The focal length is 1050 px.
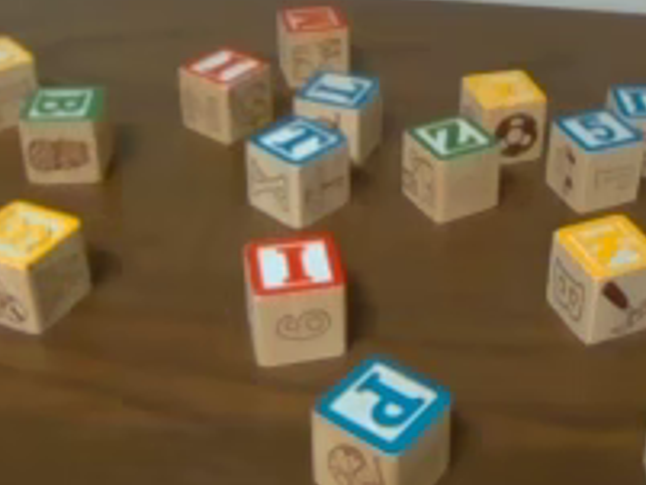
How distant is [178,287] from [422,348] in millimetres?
94

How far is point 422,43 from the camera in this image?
559 mm

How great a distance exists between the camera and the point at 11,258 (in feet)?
1.187

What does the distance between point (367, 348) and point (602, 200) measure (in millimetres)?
128

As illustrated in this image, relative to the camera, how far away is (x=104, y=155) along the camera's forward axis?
45.2cm

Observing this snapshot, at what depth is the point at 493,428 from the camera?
0.332 meters

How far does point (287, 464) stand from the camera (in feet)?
1.067

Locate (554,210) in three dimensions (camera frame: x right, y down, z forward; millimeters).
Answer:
(98, -13, 430)

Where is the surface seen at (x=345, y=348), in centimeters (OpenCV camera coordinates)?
(0.9, 3.6, 36.2)

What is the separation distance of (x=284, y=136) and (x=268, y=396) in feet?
0.378

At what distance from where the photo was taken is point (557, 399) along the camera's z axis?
341mm

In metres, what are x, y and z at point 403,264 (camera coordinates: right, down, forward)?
(0.032, 0.008, 0.402)

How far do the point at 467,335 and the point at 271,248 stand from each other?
0.075m

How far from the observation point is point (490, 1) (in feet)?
1.983

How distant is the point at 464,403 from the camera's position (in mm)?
342

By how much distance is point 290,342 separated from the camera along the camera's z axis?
35.4 cm
